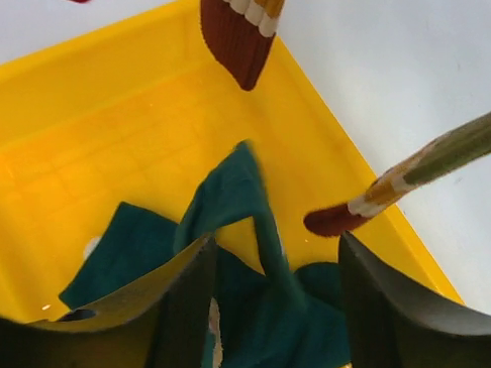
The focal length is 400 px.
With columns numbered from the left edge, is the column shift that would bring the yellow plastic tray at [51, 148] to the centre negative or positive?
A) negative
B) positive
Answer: B
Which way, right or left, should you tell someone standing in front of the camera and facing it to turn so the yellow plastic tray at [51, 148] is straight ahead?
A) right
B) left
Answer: A
